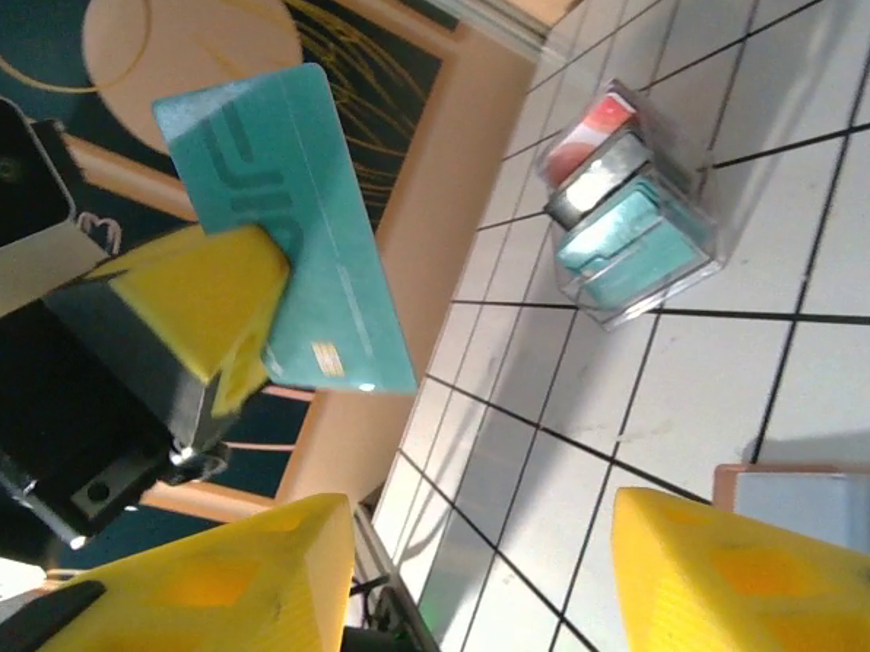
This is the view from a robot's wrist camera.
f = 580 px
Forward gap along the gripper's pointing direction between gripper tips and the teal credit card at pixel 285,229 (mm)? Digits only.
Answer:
69
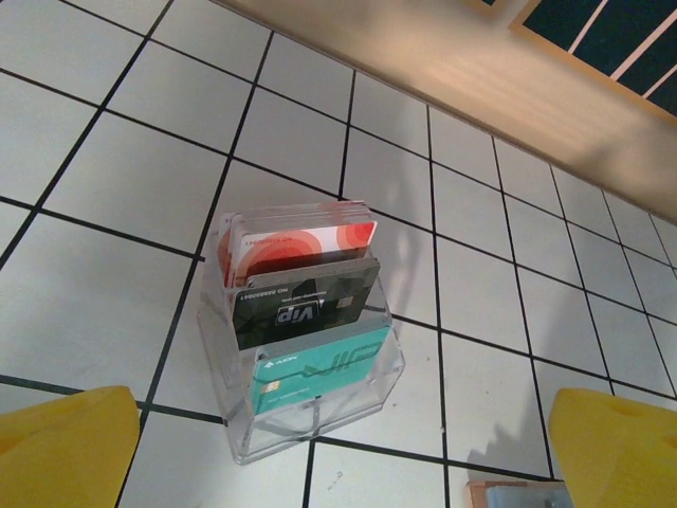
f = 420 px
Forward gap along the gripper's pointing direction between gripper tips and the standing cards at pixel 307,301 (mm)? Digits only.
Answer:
140
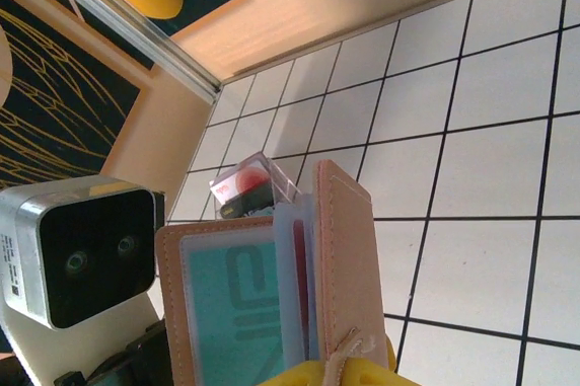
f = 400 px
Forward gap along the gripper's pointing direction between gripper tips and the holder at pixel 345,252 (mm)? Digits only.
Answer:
15
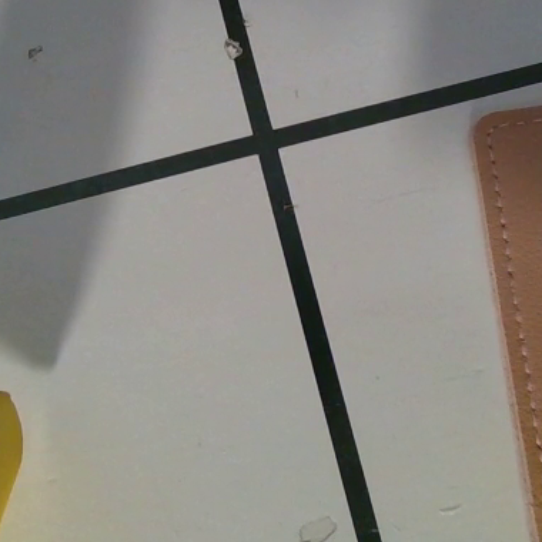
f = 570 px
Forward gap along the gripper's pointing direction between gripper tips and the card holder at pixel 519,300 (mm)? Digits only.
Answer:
14
